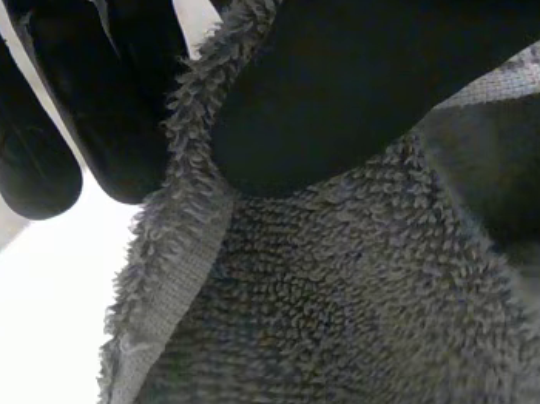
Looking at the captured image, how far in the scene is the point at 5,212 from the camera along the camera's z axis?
0.645 m

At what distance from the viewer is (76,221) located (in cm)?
60.6

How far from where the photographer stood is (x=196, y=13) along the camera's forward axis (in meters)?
0.762

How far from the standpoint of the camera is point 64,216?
0.631 m

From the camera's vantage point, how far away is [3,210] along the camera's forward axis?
0.643 m
